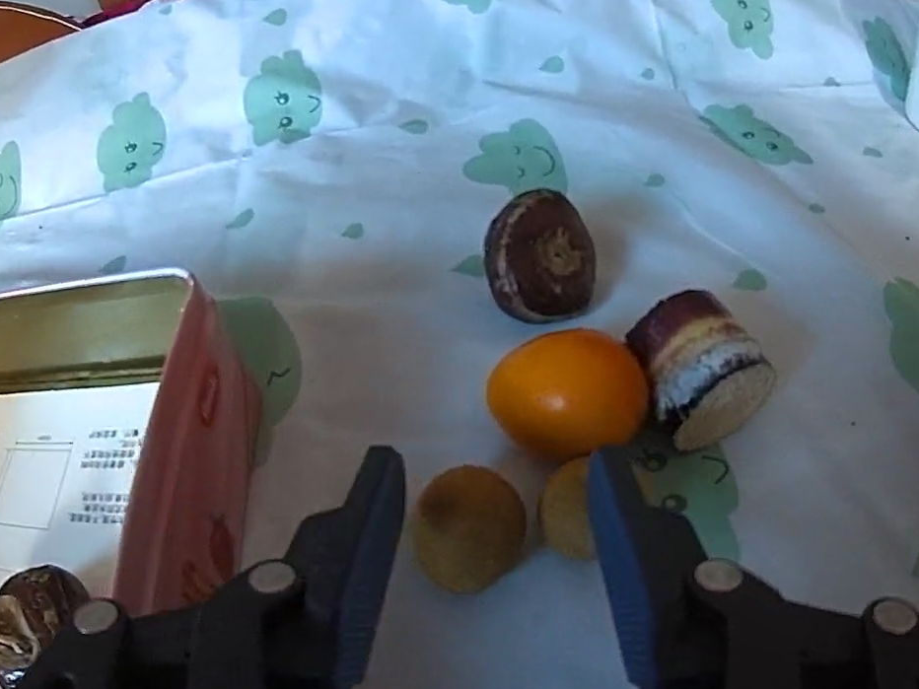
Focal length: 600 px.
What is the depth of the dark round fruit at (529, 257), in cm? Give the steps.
Physical size ≈ 3.7 cm
Endpoints: (484, 265), (594, 247)
Size in pixels = √((594 − 484)² + (265 − 247)²) = 111 px
Distance from the camera = focal length × physical size / size in pixels = 600 × 3.7 / 111 = 20.0 cm
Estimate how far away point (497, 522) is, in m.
0.126
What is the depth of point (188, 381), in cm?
12.6
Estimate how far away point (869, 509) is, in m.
0.137
